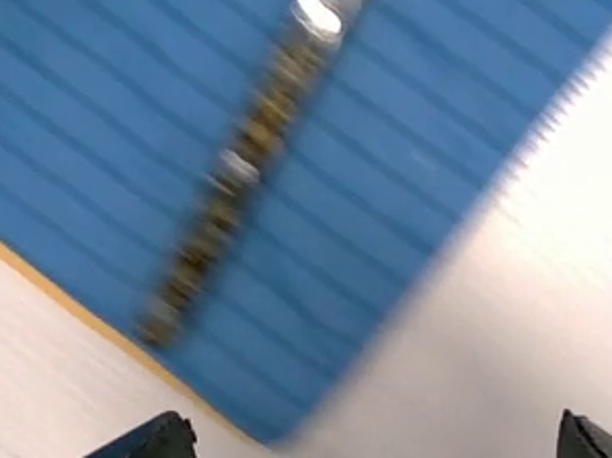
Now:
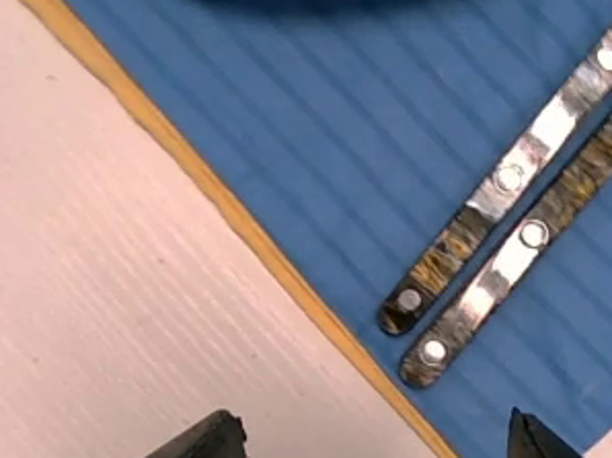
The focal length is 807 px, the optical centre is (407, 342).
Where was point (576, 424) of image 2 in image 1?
[327, 353]
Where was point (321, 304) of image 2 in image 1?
[50, 277]
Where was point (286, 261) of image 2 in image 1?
[2, 241]
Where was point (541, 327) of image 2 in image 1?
[270, 260]
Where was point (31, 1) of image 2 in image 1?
out of view
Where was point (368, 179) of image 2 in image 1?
[60, 139]
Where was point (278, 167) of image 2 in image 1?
out of view
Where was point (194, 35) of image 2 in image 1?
out of view
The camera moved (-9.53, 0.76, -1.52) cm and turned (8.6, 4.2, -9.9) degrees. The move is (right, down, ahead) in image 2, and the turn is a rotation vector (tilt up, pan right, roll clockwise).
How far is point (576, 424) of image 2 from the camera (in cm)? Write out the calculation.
In image 1: (327, 353)
Lens distortion: small
Corrected for the turn = (327, 353) rotated by (-8.6, -4.2, 9.9) degrees = (254, 456)
Disparity in x = 254 − 576 = -322 px
Pixels from centre = 254 − 407 = -153 px
Depth = (focal length × move right − pixels from centre × move ahead) ÷ disparity = (807 × (-9.53) − (-153) × (-1.52)) ÷ (-322) = (-7690.71 − 232.56) ÷ (-322) = -7923.27 ÷ (-322) = 24.6 cm
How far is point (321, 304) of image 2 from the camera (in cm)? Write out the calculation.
In image 1: (50, 277)
Lens distortion: small
Corrected for the turn = (50, 277) rotated by (-8.6, -4.2, 9.9) degrees = (-14, 330)
Disparity in x = -14 − 321 = -335 px
Pixels from centre = -14 − 407 = -421 px
Depth = (focal length × move right − pixels from centre × move ahead) ÷ disparity = (807 × (-9.53) − (-421) × (-1.52)) ÷ (-335) = (-7690.71 − 639.92) ÷ (-335) = -8330.63 ÷ (-335) = 24.9 cm
